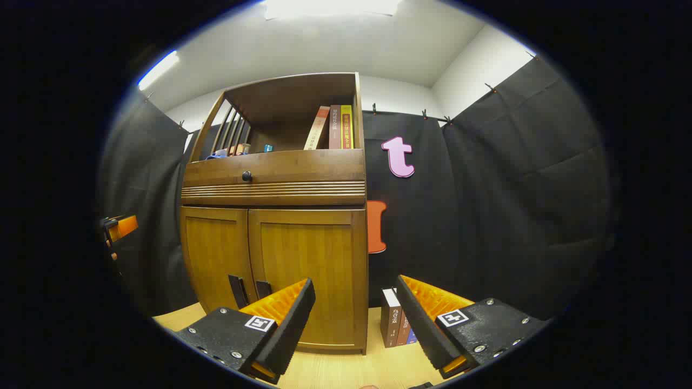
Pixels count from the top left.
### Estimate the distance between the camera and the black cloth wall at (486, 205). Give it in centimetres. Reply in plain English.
Seen from the camera, the black cloth wall at (486, 205) lies at a depth of 72.5 cm.

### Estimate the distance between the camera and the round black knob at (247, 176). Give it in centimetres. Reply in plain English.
Seen from the camera, the round black knob at (247, 176) lies at a depth of 37.4 cm.

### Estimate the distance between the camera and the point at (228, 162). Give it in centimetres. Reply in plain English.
Seen from the camera, the point at (228, 162) lies at a depth of 39.3 cm.

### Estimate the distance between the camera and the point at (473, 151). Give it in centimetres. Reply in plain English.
Seen from the camera, the point at (473, 151) lies at a depth of 82.6 cm.

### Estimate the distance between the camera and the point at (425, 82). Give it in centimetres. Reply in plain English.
Seen from the camera, the point at (425, 82) lies at a depth of 184.7 cm.

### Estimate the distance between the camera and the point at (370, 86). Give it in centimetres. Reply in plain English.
Seen from the camera, the point at (370, 86) lies at a depth of 183.0 cm.

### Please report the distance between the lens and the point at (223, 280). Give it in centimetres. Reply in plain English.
The estimated depth of the point at (223, 280) from the camera is 35.0 cm.

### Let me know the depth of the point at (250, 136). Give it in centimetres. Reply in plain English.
Seen from the camera, the point at (250, 136) lies at a depth of 83.4 cm.

